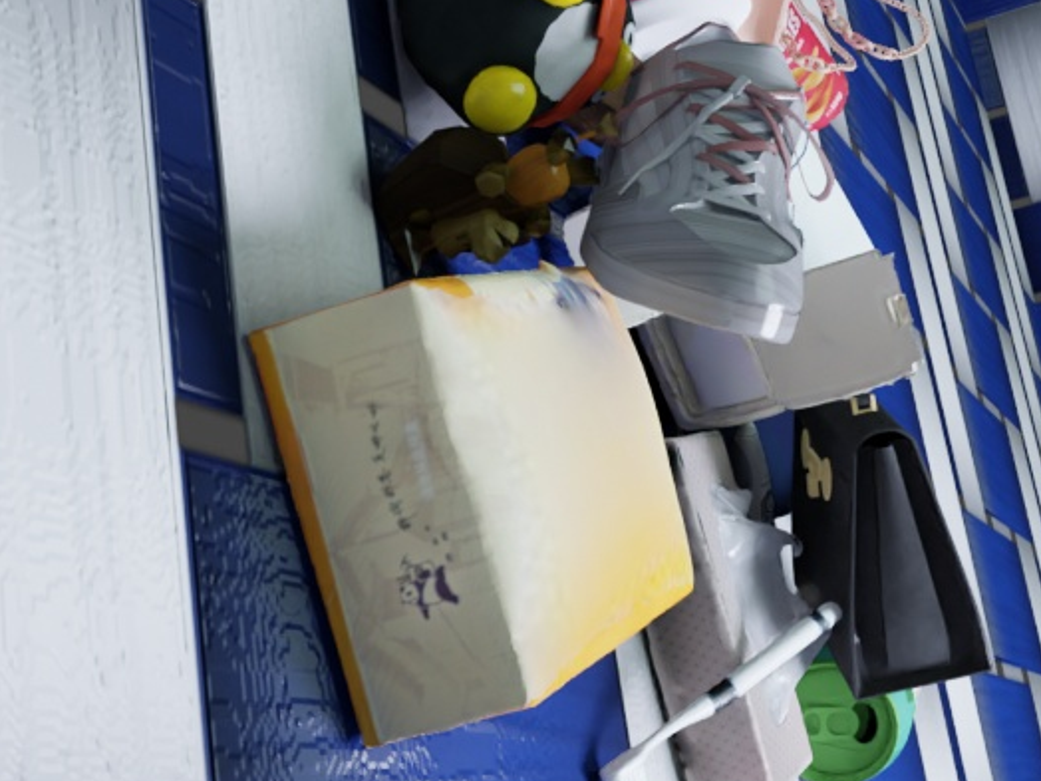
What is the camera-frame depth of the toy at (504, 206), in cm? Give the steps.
Opposite edges: (373, 195), (598, 180)
True size parallel to the image plane: about 8.9 cm
Apparent size = sqrt((598 - 373)^2 + (195 - 180)^2) = 225 px
Focal length: about 1820 px
Depth = focal length * true size / apparent size = 1820 * 8.9 / 225 = 72.0 cm
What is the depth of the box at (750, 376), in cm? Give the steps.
Opposite edges: (650, 363), (896, 265)
True size parallel to the image plane: about 12.9 cm
Apparent size = sqrt((896 - 650)^2 + (363 - 265)^2) = 265 px
Depth = focal length * true size / apparent size = 1820 * 12.9 / 265 = 88.6 cm
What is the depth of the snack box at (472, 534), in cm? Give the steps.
Opposite edges: (401, 282), (527, 709)
True size parallel to the image plane: about 16.5 cm
Apparent size = sqrt((527 - 401)^2 + (709 - 282)^2) = 445 px
Depth = focal length * true size / apparent size = 1820 * 16.5 / 445 = 67.5 cm
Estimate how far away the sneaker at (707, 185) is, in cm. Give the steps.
Opposite edges: (703, 27), (703, 327)
True size parallel to the image plane: about 12.7 cm
Apparent size = 327 - 27 = 300 px
Depth = focal length * true size / apparent size = 1820 * 12.7 / 300 = 77.0 cm
